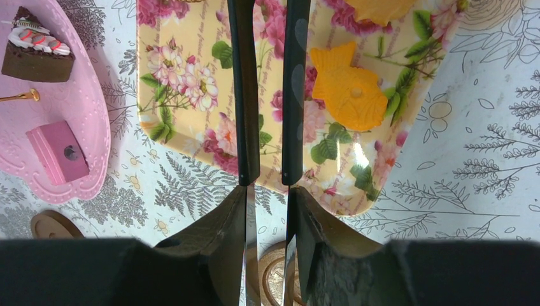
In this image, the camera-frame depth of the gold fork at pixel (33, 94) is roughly 30.2 cm.
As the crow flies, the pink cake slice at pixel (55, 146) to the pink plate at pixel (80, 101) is 5.6 cm.
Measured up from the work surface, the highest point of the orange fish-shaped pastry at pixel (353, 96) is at 2.3 cm.
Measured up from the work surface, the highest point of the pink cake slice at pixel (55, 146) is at 3.4 cm.
